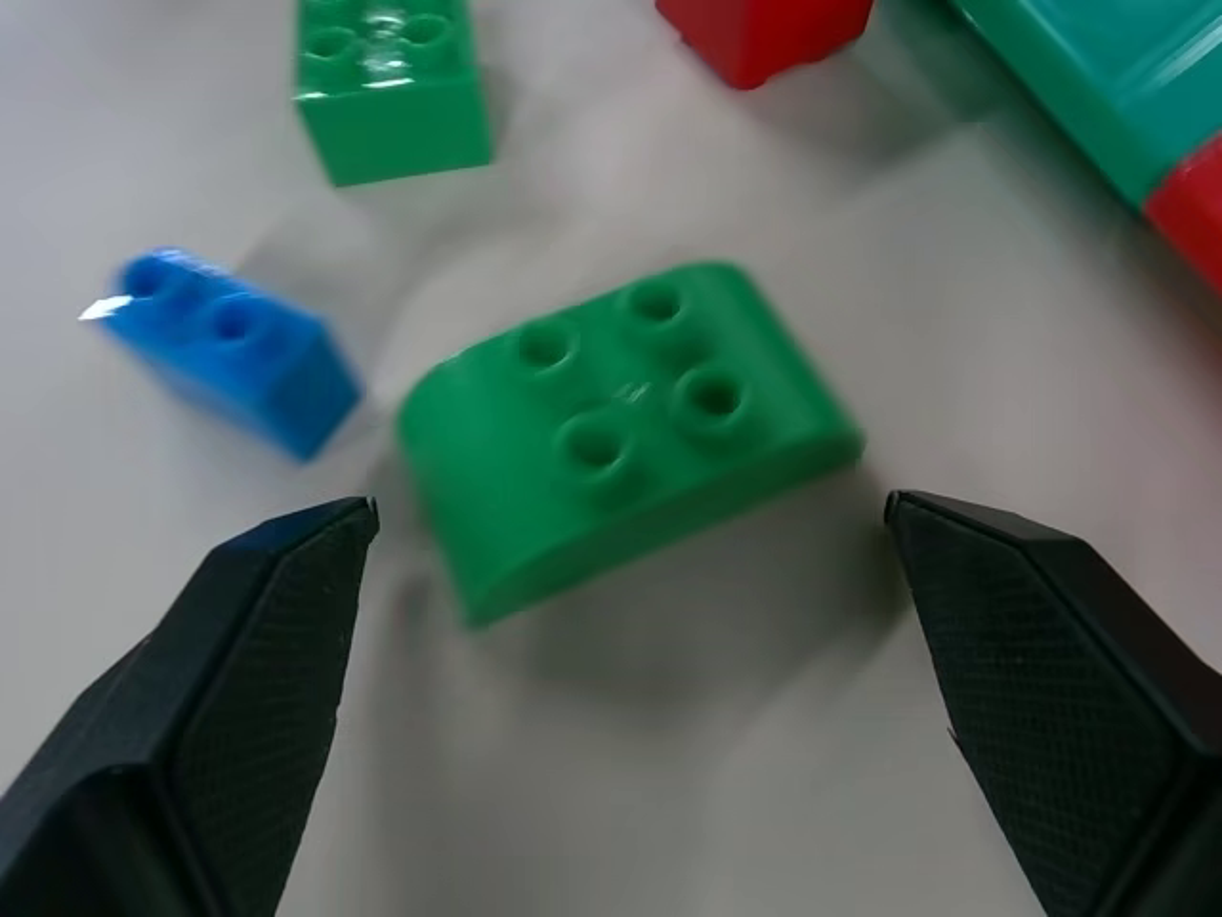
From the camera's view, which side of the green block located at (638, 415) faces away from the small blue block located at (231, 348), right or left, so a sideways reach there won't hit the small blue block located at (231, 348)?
right

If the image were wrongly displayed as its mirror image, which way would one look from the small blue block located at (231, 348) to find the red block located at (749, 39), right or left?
left

